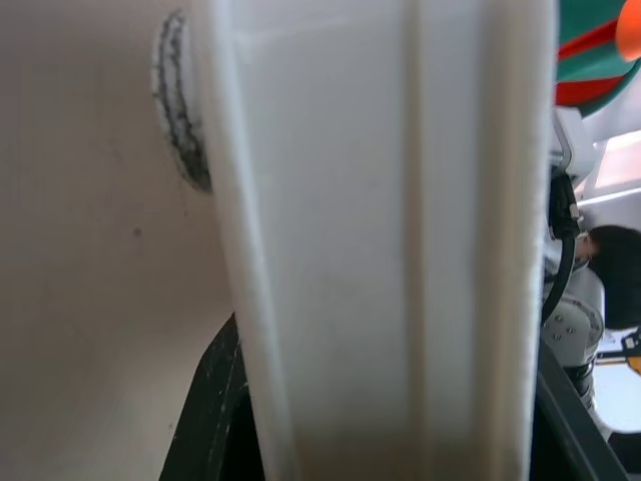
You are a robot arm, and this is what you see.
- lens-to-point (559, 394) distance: 6.3 centimetres
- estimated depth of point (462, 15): 5.1 centimetres
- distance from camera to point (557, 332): 27.8 centimetres
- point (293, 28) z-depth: 5.2 centimetres
